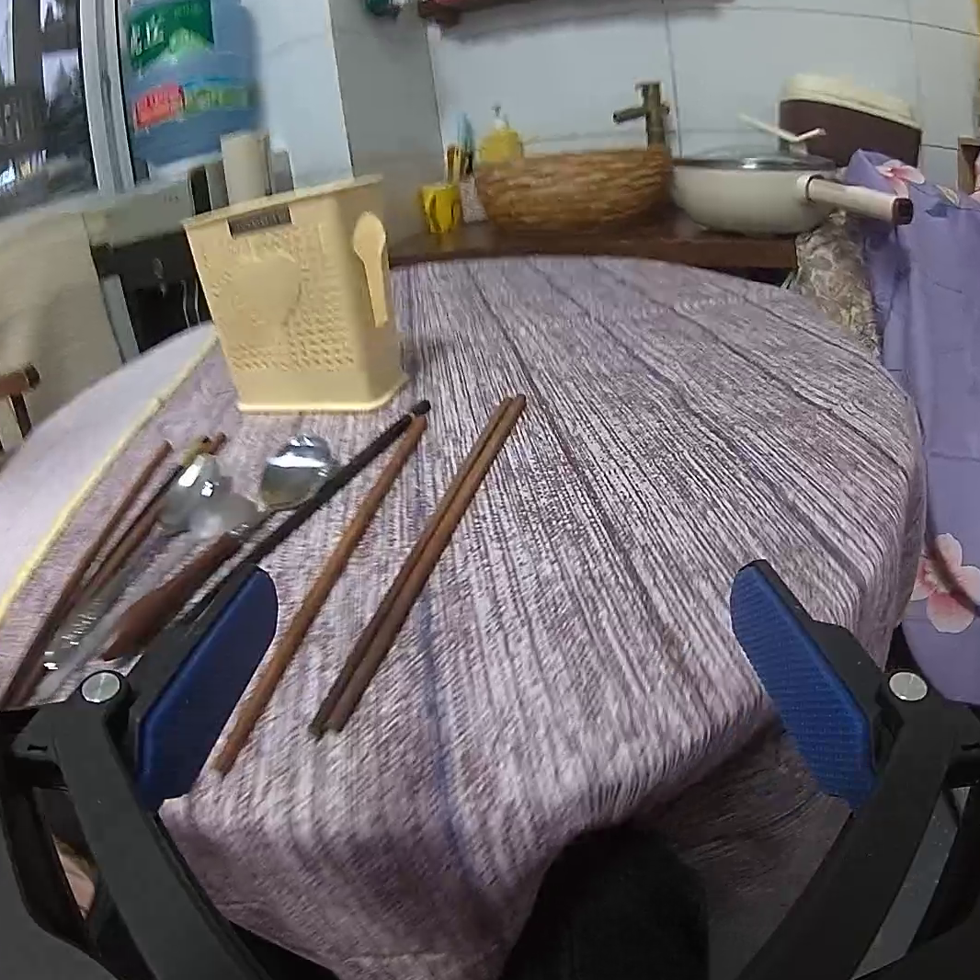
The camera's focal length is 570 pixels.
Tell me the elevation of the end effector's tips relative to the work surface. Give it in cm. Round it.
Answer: The drop is 7 cm.
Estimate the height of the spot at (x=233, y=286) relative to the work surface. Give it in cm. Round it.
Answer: It's 10 cm up.
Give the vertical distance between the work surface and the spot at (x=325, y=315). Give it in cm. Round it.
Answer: Its height is 7 cm.
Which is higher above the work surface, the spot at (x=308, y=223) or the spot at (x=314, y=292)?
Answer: It's the spot at (x=308, y=223).
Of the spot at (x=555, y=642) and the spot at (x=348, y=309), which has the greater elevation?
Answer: The spot at (x=348, y=309) is higher.
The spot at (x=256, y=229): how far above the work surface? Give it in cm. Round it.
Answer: It's 14 cm up.
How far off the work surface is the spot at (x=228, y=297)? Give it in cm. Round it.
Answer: Its height is 9 cm.
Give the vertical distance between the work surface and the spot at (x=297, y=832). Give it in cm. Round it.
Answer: Its height is 0 cm.
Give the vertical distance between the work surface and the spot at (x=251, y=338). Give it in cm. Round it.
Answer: It's 6 cm up.
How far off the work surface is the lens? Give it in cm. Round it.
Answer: The camera is at 16 cm.
